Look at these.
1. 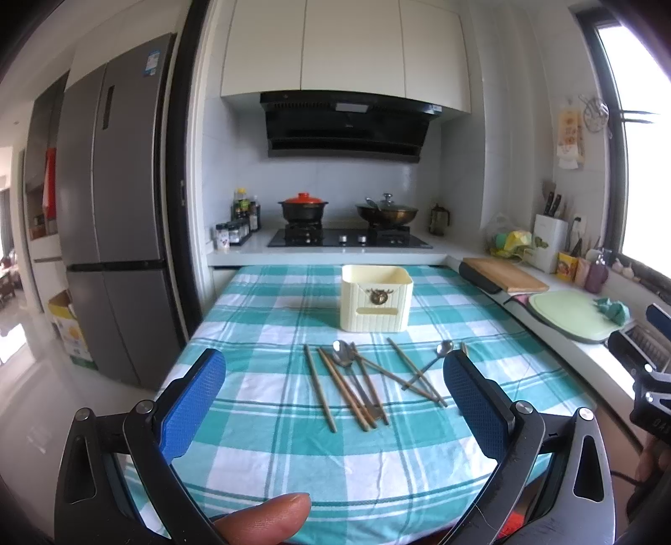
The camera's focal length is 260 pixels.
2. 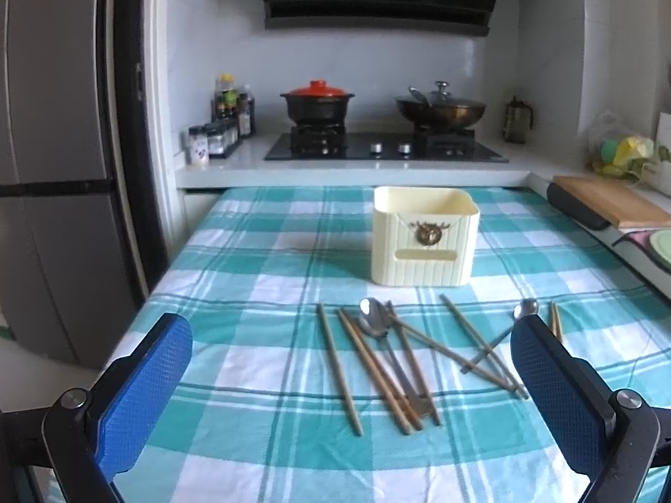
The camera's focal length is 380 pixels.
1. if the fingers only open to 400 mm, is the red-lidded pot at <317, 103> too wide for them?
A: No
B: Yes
A
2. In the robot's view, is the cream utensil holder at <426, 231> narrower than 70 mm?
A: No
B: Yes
A
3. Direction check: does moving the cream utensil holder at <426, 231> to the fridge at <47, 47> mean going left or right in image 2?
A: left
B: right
A
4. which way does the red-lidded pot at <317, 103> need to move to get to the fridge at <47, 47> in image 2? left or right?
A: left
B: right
A
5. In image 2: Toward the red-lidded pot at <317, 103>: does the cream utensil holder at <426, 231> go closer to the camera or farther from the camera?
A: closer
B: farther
B
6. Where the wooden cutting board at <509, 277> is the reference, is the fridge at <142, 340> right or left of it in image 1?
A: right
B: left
B
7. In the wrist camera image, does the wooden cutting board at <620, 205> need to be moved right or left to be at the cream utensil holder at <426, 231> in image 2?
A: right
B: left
B
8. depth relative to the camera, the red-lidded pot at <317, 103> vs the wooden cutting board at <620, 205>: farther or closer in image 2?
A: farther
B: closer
A
